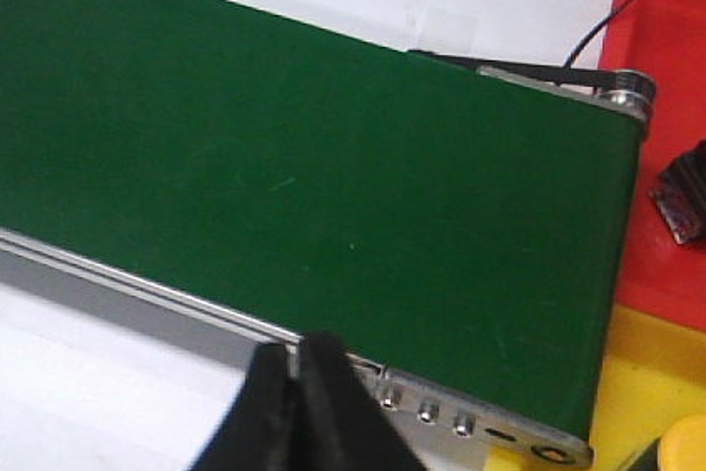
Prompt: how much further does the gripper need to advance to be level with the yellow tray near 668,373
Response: 0.224 meters

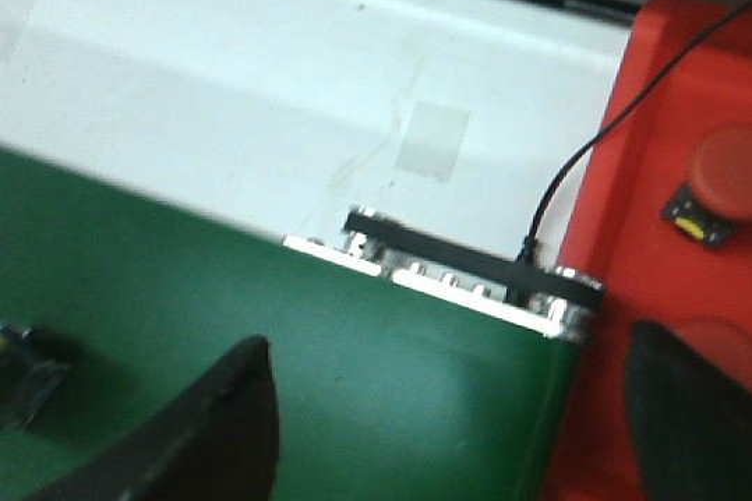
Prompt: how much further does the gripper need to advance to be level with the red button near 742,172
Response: 0.147 meters

